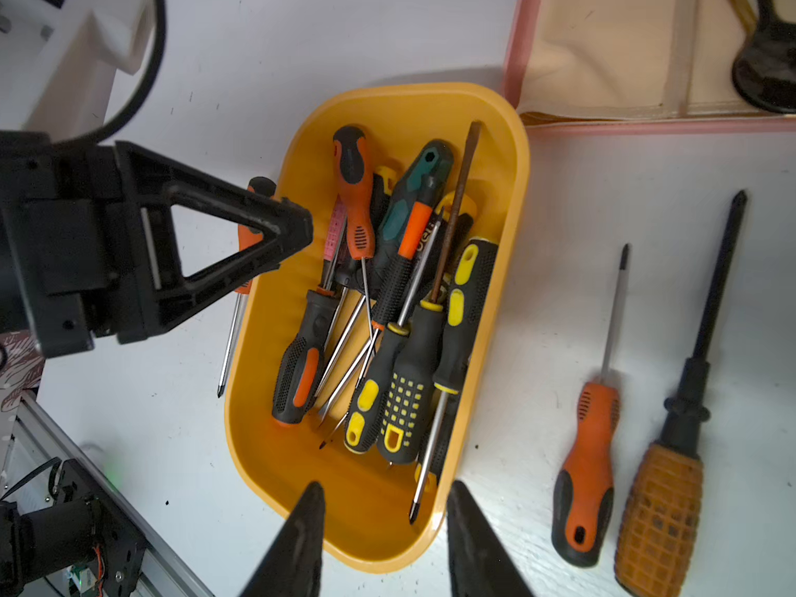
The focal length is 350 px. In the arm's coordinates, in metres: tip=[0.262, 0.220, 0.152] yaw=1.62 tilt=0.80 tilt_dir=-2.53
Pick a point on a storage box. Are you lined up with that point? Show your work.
Storage box: at (404, 116)
Where the gripper would land, going straight down: (461, 447)
Gap right in the image ≈ -0.034 m
Gap up in the image ≈ 0.180 m
Image right, in the arm's axes = (cos(yaw), sin(yaw)) = (cos(1.62), sin(1.62)) = (-0.049, 0.999)
Image up, in the arm's axes = (-sin(yaw), cos(yaw)) = (-0.999, -0.049)
Move = gap right × image right + gap up × image up = -0.034 × (-0.049, 0.999) + 0.180 × (-0.999, -0.049) = (-0.178, -0.043) m
Target = tip + move = (0.262, 0.220) + (-0.178, -0.043) = (0.084, 0.177) m
Distance to move = √((-0.178)² + (-0.043)²) = 0.183 m
Lined up (within 0.02 m)? 0.183 ≥ 0.02, so no
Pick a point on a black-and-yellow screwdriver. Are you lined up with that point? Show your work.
Black-and-yellow screwdriver: at (470, 281)
Where the gripper would land, going straight down: (461, 447)
Gap right in the image ≈ 0.002 m
Gap up in the image ≈ 0.078 m
Image right, in the arm's axes = (cos(yaw), sin(yaw)) = (cos(1.62), sin(1.62)) = (-0.049, 0.999)
Image up, in the arm's axes = (-sin(yaw), cos(yaw)) = (-0.999, -0.049)
Move = gap right × image right + gap up × image up = 0.002 × (-0.049, 0.999) + 0.078 × (-0.999, -0.049) = (-0.078, -0.002) m
Target = tip + move = (0.262, 0.220) + (-0.078, -0.002) = (0.184, 0.218) m
Distance to move = √((-0.078)² + (-0.002)²) = 0.078 m
Lined up (within 0.02 m)? 0.078 ≥ 0.02, so no
